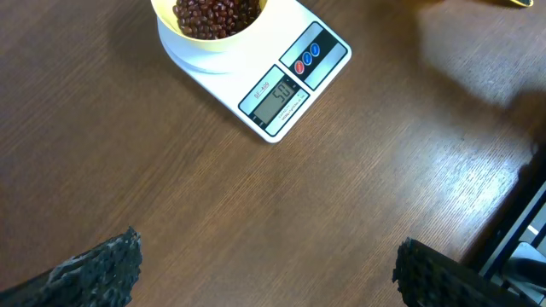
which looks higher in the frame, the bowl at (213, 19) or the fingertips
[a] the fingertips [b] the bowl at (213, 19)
[b] the bowl at (213, 19)
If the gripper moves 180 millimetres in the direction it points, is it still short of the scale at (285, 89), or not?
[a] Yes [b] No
[a] Yes
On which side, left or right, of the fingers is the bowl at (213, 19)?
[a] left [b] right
[a] left
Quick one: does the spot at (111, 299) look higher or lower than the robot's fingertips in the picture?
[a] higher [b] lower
[b] lower
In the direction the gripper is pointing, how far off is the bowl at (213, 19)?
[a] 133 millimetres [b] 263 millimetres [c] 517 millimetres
[b] 263 millimetres
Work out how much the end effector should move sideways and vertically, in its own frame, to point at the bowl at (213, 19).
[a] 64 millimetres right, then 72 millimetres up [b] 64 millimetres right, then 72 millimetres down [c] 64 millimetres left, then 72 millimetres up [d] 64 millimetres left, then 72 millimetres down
[c] 64 millimetres left, then 72 millimetres up
